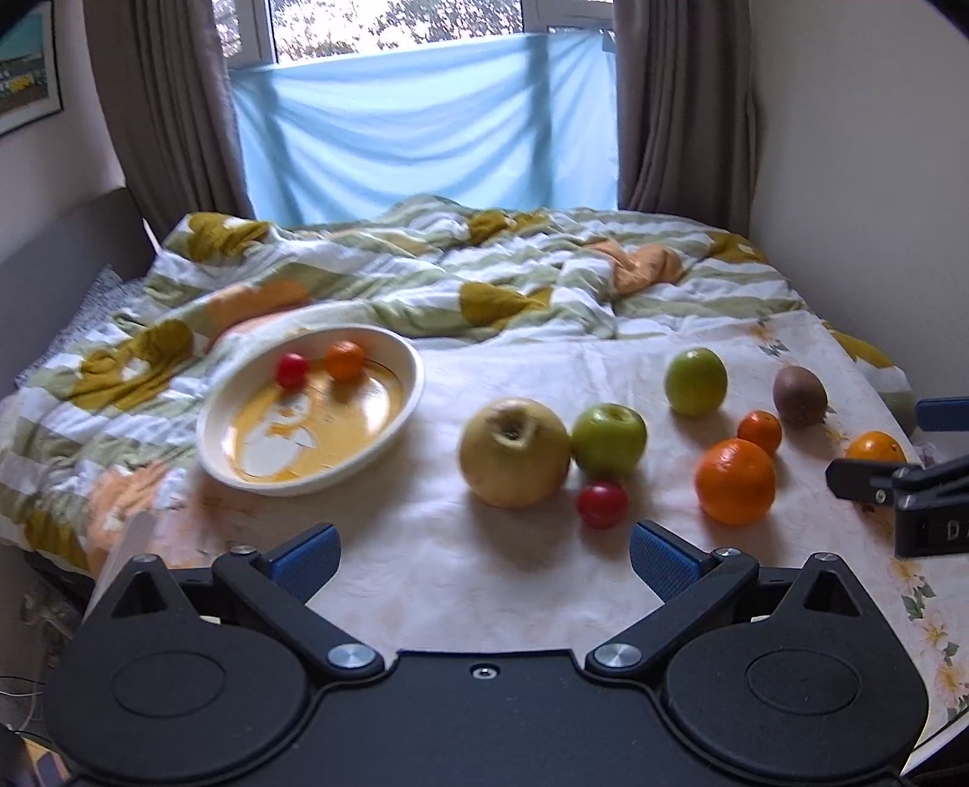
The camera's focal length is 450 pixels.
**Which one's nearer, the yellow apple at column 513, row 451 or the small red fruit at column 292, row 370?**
The yellow apple

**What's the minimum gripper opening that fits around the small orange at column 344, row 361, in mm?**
About 39 mm

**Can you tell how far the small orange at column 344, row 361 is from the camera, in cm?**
About 36.7 cm

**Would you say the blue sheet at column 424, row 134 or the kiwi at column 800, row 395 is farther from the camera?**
The blue sheet

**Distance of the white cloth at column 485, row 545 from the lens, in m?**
About 0.262 m

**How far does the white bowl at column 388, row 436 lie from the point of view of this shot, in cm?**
About 29.0 cm

